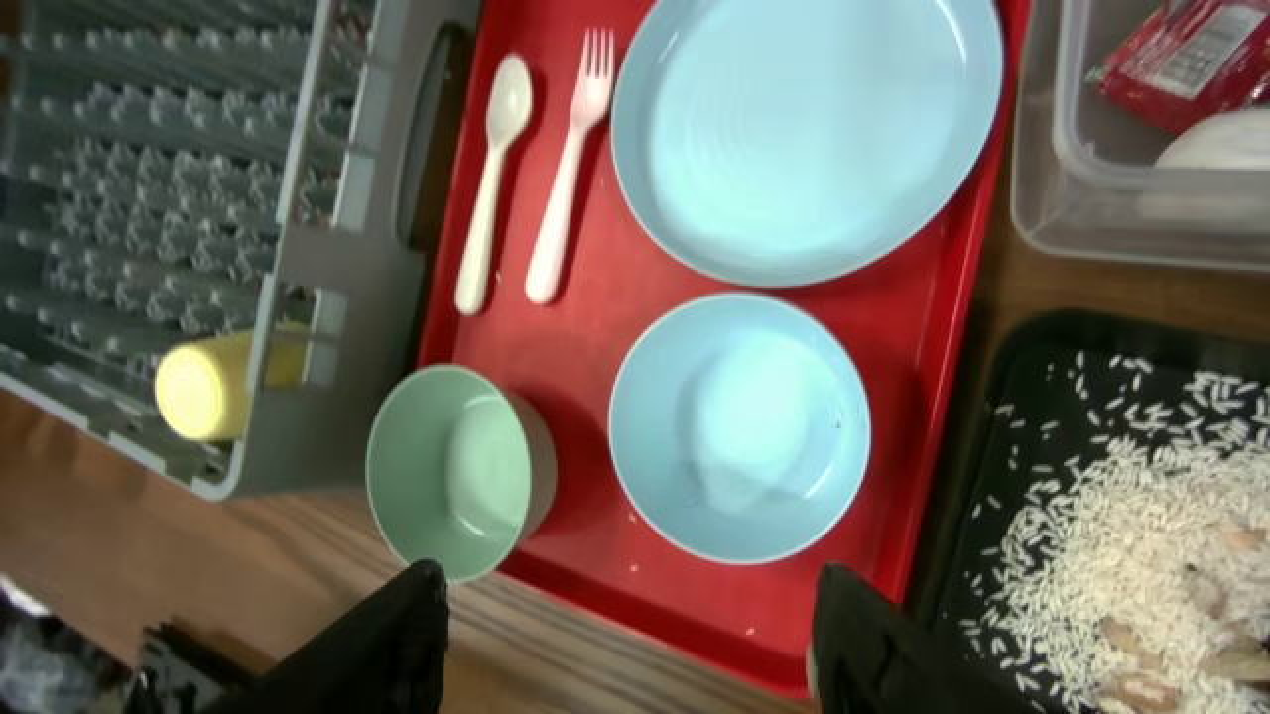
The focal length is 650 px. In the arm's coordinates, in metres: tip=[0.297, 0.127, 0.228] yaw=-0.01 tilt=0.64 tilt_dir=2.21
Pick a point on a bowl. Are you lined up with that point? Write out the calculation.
Bowl: at (739, 409)
Going straight down, the gripper lands at: (831, 461)
Error right in the image ≈ -0.047 m
Error up in the image ≈ 0.025 m
Image right, in the arm's axes = (cos(yaw), sin(yaw)) = (cos(-0.01), sin(-0.01)) = (1.000, -0.010)
Image up, in the arm's axes = (-sin(yaw), cos(yaw)) = (0.010, 1.000)
Move = error right * image right + error up * image up = -0.047 * (1.000, -0.010) + 0.025 * (0.010, 1.000) = (-0.047, 0.025) m
Target = tip + move = (0.297, 0.127) + (-0.047, 0.025) = (0.250, 0.152) m
Length of the move = sqrt((-0.047)^2 + 0.025^2) = 0.053 m
Lined up (within 0.02 m)? 0.053 >= 0.02, so no
